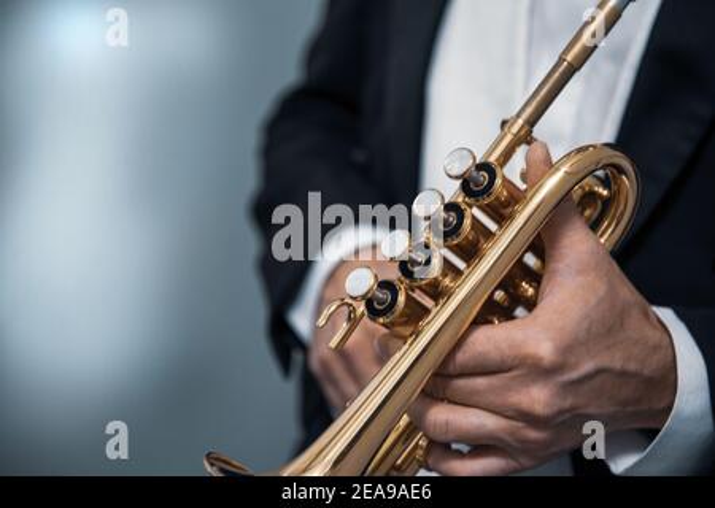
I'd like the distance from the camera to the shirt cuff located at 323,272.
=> 723 mm
